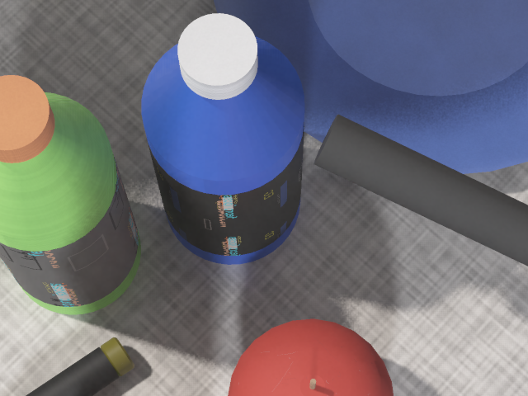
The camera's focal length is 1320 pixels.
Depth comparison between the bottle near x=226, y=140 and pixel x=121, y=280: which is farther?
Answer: Pixel x=121, y=280.
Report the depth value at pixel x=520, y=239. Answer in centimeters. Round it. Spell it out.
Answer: Fifty-one centimetres.
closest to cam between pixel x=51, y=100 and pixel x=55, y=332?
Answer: Pixel x=51, y=100.
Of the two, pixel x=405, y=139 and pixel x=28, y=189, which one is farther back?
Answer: Pixel x=405, y=139.
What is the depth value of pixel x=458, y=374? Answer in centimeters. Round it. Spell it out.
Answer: Sixty-three centimetres.
